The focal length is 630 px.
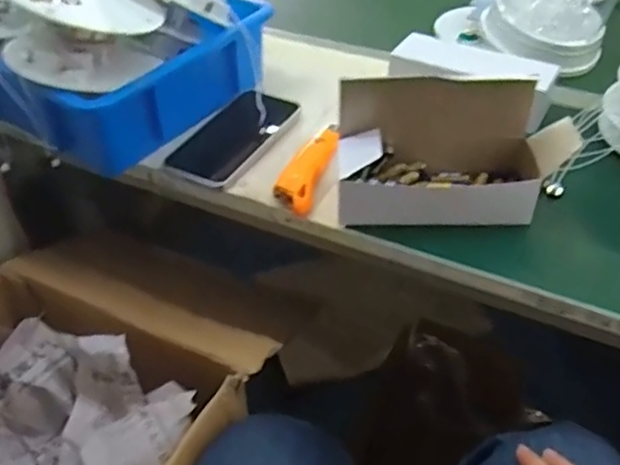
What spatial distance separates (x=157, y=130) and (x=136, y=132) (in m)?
0.024

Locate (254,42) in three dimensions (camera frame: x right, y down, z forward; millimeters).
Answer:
(-60, -208, 690)

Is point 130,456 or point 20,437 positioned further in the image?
point 20,437

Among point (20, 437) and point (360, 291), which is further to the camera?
point (360, 291)

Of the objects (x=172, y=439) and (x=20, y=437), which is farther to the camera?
(x=20, y=437)

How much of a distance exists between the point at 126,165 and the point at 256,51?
19.3 centimetres

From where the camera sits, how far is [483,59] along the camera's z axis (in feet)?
2.239

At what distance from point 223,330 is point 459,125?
0.321 metres

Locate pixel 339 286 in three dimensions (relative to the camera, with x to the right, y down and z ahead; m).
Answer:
(0.071, 0.129, 1.491)

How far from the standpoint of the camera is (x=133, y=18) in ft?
1.943

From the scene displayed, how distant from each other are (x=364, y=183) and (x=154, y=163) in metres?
0.236

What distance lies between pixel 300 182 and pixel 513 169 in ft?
0.654

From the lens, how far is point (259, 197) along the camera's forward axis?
60.1 centimetres

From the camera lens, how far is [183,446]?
57.0 centimetres

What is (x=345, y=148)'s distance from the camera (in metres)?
0.563

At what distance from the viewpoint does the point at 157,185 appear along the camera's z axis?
645 millimetres

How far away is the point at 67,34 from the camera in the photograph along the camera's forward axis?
1.902ft

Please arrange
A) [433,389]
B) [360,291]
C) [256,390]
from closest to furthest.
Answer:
[433,389] → [256,390] → [360,291]

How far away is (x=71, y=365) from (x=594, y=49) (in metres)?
0.726

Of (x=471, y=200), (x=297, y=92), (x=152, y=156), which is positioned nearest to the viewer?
(x=471, y=200)

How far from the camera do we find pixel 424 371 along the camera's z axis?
36.91 inches

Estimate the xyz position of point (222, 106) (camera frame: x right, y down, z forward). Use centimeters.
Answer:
(-9.6, -13.9, 69.7)

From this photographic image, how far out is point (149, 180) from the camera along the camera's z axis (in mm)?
646
